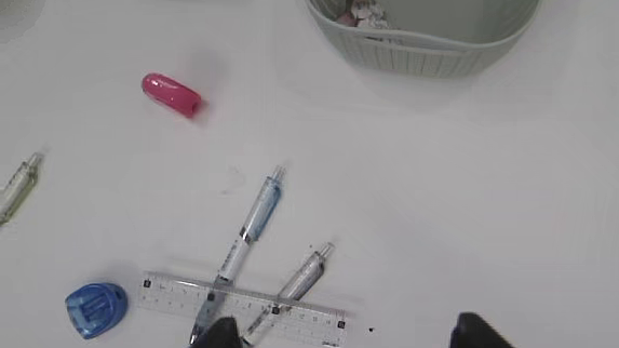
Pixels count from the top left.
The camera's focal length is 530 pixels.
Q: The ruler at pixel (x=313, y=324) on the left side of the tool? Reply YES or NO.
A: YES.
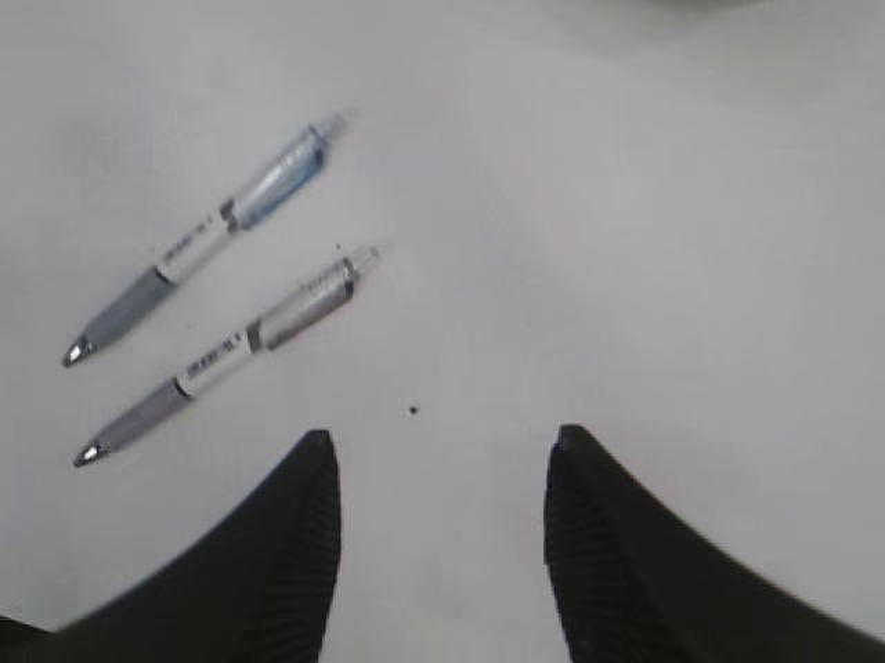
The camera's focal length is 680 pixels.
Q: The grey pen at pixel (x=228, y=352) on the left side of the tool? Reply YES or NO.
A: YES.
